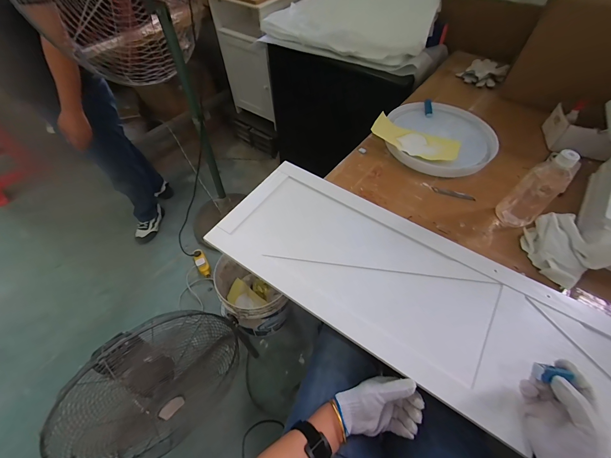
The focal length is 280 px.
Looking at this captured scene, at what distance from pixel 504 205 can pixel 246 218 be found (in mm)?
622

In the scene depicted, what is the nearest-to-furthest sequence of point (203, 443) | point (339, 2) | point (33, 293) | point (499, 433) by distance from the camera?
point (499, 433) → point (203, 443) → point (339, 2) → point (33, 293)

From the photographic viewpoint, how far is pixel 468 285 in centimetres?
55.6

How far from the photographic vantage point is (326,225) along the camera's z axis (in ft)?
2.251

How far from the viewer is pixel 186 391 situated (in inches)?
42.71

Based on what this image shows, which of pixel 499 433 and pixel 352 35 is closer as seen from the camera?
pixel 499 433

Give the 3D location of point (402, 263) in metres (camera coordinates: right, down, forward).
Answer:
(0.220, 0.078, 0.631)

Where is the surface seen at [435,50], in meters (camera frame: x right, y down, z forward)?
(0.598, -0.823, 1.282)

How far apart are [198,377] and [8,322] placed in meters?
0.985

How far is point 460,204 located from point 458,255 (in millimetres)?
176

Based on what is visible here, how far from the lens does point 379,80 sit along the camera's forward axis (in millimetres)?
1213

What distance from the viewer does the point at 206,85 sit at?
6.793 ft

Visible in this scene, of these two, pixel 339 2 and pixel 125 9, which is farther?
pixel 339 2

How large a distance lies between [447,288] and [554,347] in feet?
0.618

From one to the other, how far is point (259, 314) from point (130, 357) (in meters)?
0.415

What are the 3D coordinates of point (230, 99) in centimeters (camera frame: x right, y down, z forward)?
(-56.0, -97.2, 209.1)

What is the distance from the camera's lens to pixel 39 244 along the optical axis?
1.728 metres

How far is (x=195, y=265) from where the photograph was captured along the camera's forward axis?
4.928 ft

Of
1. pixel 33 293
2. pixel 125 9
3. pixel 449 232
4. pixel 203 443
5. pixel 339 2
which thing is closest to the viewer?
pixel 449 232

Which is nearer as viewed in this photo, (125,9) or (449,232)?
(449,232)

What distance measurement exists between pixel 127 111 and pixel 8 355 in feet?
5.485

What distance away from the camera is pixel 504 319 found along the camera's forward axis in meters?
0.517

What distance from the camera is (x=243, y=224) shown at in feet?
2.108
